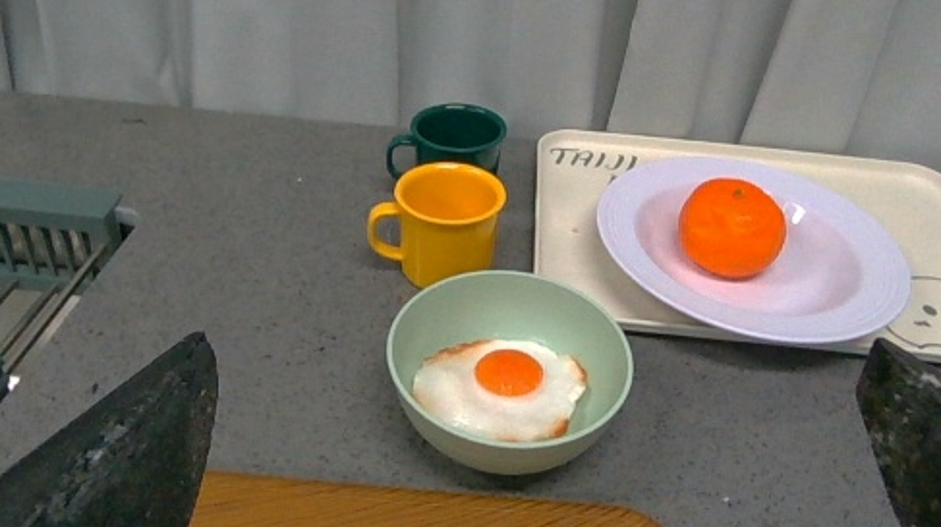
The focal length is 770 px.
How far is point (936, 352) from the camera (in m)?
0.52
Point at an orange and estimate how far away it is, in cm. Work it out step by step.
Pixel: (729, 224)
Edges: (687, 198), (775, 257)
Apparent span = √((775 - 687)² + (257 - 198)²) = 106 px
Actual span ≈ 7.5 cm
Distance = focal length × actual span / apparent span = 770 × 7.5 / 106 = 54.5 cm
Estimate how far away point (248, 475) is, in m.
0.40
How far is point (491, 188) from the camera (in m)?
0.55
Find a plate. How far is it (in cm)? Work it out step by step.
Pixel: (837, 282)
Edges: (600, 199), (908, 301)
Apparent span = √((908 - 600)² + (301 - 199)²) = 324 px
Actual span ≈ 22.8 cm
Distance = focal length × actual span / apparent span = 770 × 22.8 / 324 = 54.2 cm
